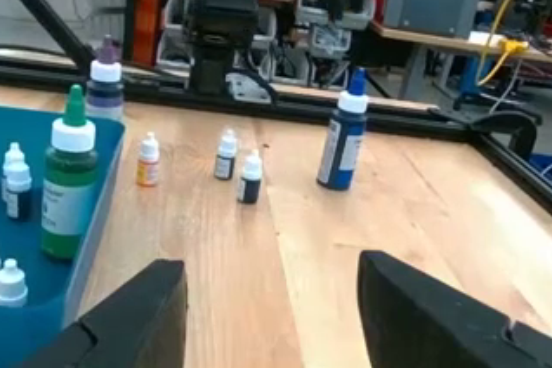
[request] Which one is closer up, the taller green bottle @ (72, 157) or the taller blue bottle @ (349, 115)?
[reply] taller green bottle
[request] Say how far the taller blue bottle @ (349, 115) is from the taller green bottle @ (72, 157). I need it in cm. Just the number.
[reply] 28.3
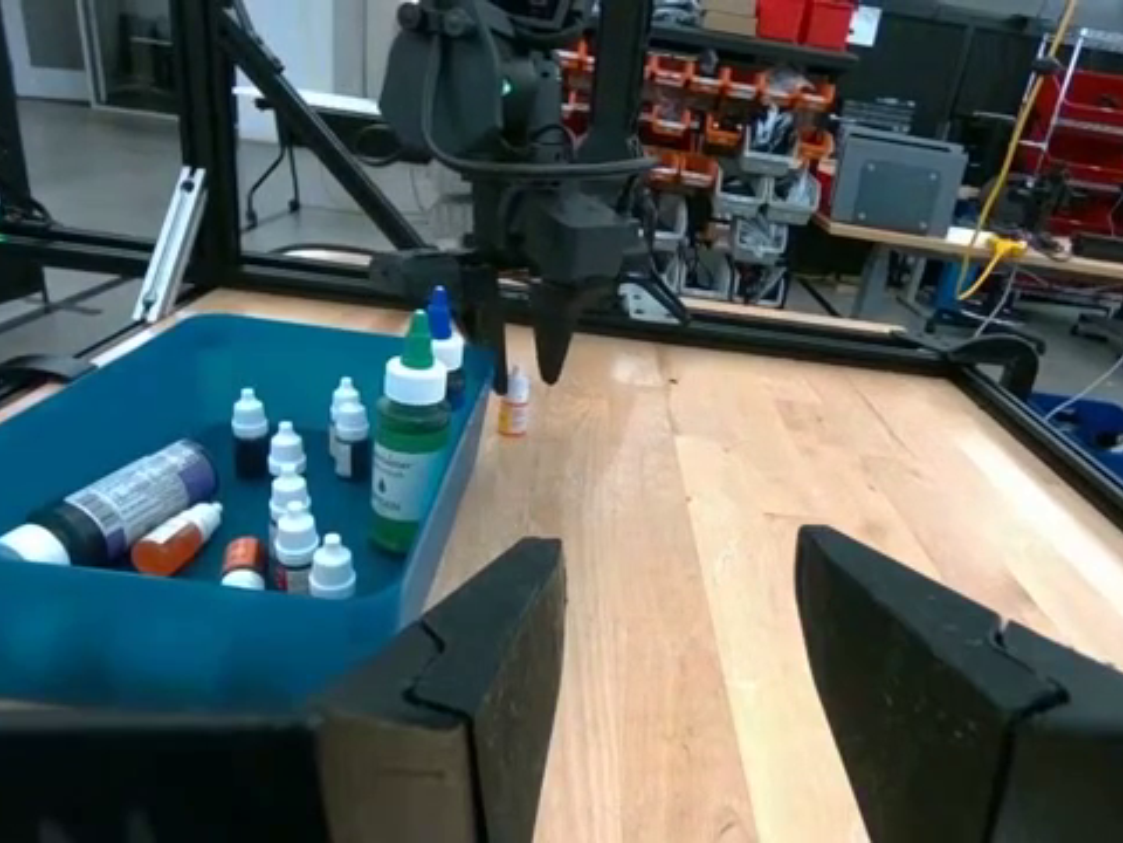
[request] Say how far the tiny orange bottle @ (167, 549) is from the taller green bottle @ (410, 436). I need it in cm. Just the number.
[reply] 11.1
